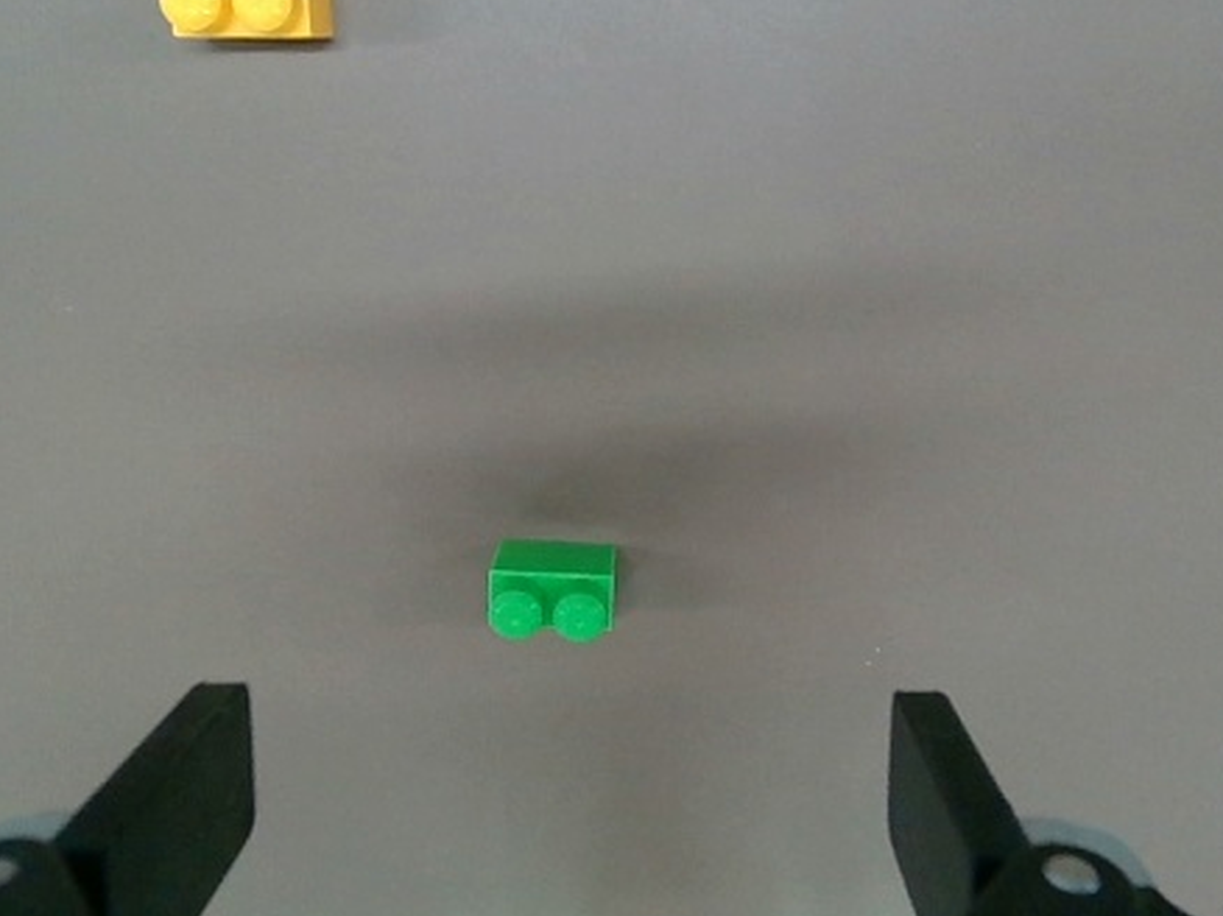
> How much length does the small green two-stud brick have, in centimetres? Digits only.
6.1
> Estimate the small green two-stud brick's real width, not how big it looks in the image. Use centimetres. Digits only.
4.3
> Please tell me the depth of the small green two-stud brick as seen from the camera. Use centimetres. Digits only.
53.7
